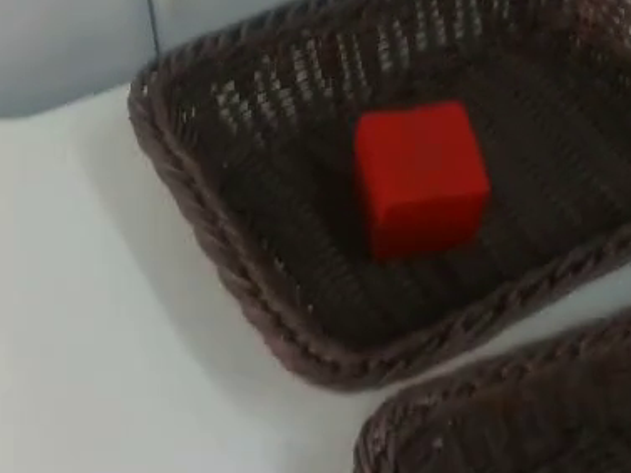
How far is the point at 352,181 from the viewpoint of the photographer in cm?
50.2

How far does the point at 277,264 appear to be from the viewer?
473 millimetres

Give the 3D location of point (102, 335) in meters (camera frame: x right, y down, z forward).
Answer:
(-0.097, 0.045, 0.472)

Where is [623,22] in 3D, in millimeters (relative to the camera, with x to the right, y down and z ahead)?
(162, -112, 542)

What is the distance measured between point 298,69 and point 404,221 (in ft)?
0.340

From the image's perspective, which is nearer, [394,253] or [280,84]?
[394,253]

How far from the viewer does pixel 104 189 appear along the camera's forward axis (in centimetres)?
51.6

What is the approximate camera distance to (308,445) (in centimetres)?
44.6

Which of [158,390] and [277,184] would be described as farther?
[277,184]

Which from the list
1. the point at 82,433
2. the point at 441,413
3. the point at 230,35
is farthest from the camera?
the point at 230,35

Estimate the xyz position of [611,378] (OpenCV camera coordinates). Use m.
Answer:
(0.121, 0.058, 0.417)

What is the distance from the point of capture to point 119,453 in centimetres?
44.2

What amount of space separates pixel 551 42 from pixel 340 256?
0.594 feet

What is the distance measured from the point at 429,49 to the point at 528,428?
0.213 m

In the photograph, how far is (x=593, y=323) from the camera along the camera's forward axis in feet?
1.353

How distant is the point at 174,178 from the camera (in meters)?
0.434

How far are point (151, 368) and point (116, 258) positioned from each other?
62 millimetres

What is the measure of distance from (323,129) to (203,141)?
6.5 cm

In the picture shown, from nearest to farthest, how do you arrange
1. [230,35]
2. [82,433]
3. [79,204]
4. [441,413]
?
[441,413], [82,433], [230,35], [79,204]

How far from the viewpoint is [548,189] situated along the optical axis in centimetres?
50.3

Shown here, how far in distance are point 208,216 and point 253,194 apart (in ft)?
0.245

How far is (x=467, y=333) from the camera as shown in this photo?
1.306ft

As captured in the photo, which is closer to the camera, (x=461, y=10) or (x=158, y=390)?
(x=158, y=390)
